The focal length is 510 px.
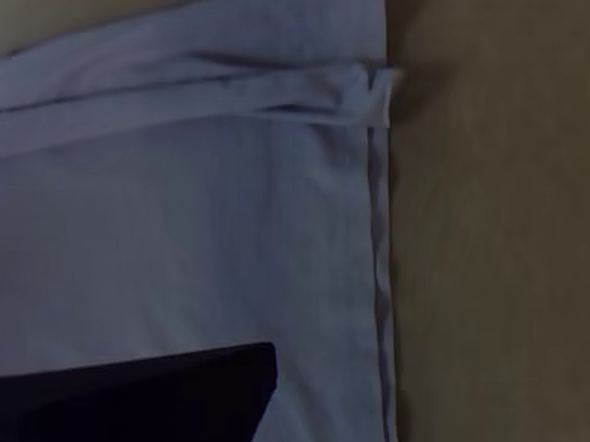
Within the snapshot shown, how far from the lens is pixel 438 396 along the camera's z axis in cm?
23.6

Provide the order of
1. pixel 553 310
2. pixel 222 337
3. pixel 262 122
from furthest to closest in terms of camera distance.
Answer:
pixel 262 122
pixel 222 337
pixel 553 310

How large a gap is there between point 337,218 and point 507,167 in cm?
9.5

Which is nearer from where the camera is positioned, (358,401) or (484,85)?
(358,401)

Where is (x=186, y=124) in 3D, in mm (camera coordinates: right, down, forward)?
(-68, -58, 307)

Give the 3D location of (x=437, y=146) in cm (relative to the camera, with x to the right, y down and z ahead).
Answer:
(7.6, -4.1, 26.8)

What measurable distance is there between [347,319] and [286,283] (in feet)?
0.122

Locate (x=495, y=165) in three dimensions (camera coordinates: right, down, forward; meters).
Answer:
(0.106, -0.030, 0.258)

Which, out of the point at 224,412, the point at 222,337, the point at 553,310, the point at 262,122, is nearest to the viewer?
the point at 224,412

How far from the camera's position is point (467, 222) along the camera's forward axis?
254 mm

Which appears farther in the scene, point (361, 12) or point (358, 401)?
point (361, 12)

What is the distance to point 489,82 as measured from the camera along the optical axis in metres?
0.271

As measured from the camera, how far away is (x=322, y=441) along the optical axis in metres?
0.243

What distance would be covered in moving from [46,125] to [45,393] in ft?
1.079

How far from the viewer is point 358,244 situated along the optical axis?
263 millimetres

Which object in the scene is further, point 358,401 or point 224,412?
point 358,401

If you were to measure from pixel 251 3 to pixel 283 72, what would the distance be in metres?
0.065

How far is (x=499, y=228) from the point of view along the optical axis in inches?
9.81

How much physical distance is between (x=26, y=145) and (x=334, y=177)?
9.24 inches

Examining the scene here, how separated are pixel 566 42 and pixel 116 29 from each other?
30.8cm

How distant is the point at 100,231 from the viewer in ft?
0.997

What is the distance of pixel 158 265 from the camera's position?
288 mm

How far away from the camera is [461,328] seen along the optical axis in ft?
0.793
